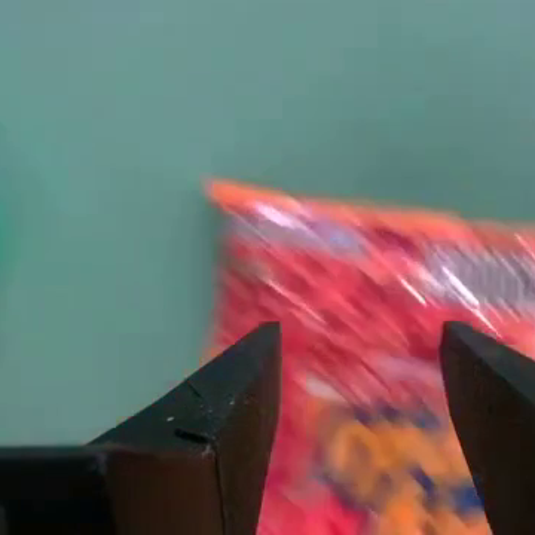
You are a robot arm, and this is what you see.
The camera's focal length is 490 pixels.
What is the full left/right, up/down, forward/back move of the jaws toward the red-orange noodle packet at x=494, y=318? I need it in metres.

0.029 m to the right / 0.004 m up / 0.009 m forward

